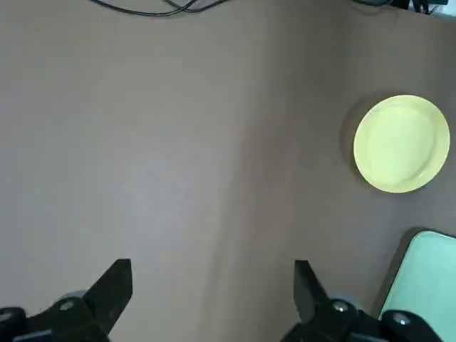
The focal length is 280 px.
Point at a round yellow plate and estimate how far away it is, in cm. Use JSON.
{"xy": [401, 145], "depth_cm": 54.0}
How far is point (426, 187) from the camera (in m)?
0.556
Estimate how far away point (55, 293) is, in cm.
56.9
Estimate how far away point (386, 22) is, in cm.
51.1
